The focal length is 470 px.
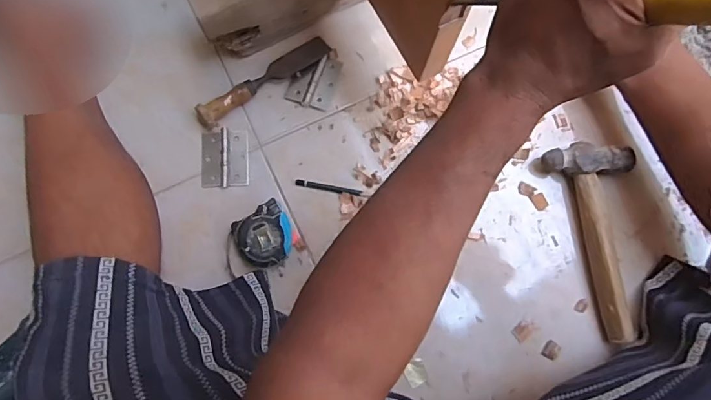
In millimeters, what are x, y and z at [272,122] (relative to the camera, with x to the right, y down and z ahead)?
(-111, -103, 622)

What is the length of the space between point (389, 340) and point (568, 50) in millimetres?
209

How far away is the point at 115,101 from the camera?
59.9 cm

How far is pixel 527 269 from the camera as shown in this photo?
1.999ft

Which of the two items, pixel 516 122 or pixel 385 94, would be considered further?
pixel 385 94

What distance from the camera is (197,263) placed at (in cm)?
59.1

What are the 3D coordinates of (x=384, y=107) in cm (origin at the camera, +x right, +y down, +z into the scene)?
(3.8, -12.4, 63.4)

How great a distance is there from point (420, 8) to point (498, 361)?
0.418 meters

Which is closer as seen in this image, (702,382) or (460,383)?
(702,382)

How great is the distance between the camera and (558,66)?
0.292 m

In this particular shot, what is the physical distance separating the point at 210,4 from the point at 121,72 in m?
0.182

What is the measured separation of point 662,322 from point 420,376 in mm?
279

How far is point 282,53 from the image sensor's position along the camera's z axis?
631 millimetres

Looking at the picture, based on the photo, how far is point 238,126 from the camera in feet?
2.037

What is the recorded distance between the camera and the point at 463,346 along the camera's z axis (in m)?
0.590

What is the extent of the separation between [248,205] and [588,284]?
43.9 cm

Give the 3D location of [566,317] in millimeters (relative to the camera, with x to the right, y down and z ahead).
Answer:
(259, 144, 599)

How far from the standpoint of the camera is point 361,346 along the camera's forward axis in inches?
11.64

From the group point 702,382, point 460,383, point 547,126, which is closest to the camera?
point 702,382

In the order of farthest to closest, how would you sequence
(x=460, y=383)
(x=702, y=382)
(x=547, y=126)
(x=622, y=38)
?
(x=547, y=126) → (x=460, y=383) → (x=702, y=382) → (x=622, y=38)

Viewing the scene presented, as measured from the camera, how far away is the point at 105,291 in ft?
1.407

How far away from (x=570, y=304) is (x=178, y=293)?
469mm
